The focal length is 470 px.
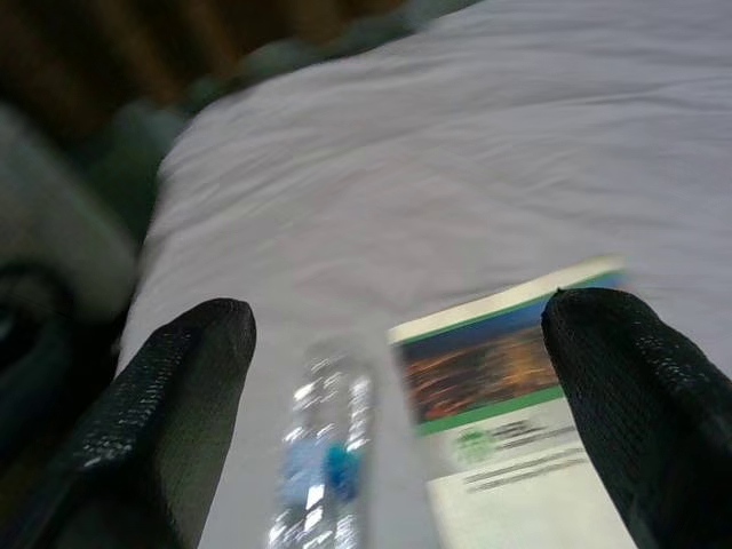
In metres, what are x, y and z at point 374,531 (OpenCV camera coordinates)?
(0.003, 0.182, 0.326)

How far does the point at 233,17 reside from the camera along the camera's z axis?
81.9 cm

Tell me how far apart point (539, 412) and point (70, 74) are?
93.2 cm

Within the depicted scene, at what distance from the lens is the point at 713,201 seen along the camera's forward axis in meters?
0.44

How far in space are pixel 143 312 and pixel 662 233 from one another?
0.58 metres

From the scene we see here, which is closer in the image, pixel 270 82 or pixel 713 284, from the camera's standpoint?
pixel 713 284

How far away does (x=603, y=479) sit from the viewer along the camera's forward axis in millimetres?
79

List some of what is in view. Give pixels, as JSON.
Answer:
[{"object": "clear plastic bottle", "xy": [326, 456]}]

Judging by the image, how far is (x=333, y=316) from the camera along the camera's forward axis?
0.47 m

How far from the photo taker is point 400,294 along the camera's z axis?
0.46 meters

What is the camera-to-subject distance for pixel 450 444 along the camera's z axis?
0.35 metres

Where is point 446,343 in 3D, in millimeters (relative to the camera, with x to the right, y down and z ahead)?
(67, 62, 408)

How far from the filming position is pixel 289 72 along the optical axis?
89.0cm

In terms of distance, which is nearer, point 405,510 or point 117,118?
point 405,510

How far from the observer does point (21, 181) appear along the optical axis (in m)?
0.50

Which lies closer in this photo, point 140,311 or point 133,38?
point 140,311

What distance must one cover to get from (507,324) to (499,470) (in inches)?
4.94

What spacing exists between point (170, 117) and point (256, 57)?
20.2 cm
